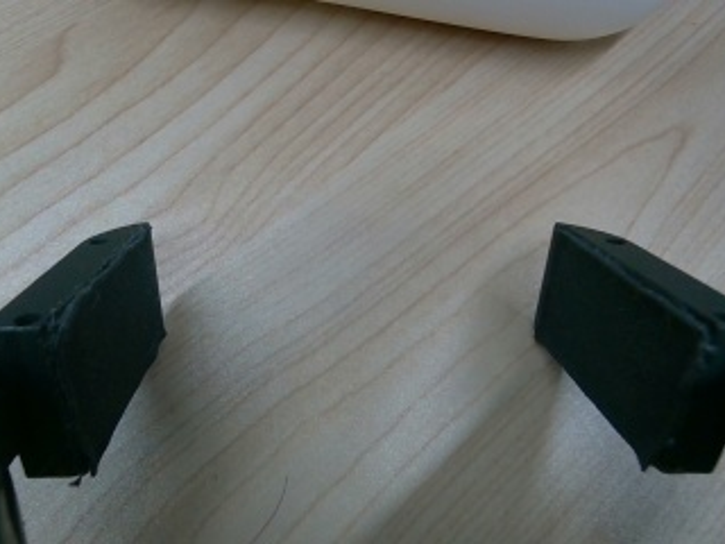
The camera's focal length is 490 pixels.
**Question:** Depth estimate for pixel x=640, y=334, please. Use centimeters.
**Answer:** 7.0 centimetres

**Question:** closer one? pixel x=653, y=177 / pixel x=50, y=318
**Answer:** pixel x=50, y=318

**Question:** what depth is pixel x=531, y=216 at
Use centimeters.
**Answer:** 12.1 centimetres

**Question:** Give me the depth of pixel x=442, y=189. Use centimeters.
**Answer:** 12.2 centimetres

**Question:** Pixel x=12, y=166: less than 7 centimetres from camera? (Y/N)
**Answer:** N

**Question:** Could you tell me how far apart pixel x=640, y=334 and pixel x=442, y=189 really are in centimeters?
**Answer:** 6.2 centimetres

